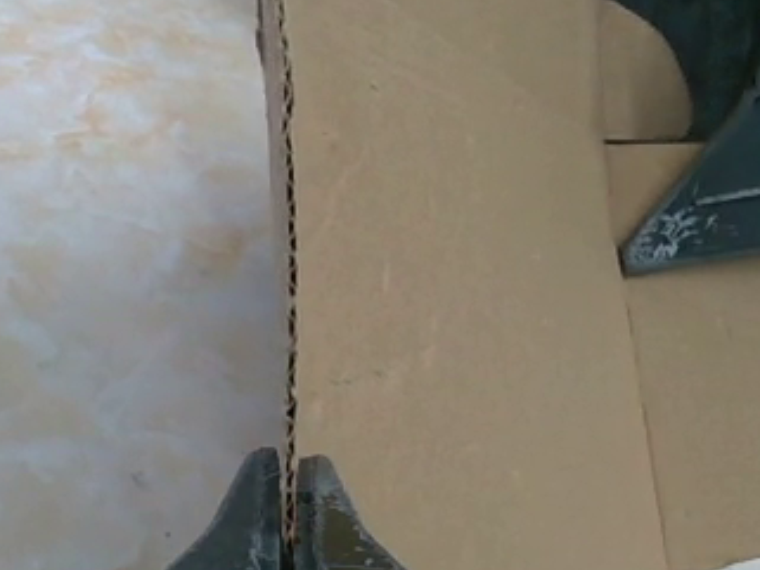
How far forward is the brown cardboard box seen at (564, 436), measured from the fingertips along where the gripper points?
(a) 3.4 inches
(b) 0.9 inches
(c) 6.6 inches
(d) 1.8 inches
a
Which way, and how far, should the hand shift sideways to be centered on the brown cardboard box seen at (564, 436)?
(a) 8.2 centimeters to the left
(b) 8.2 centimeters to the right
b
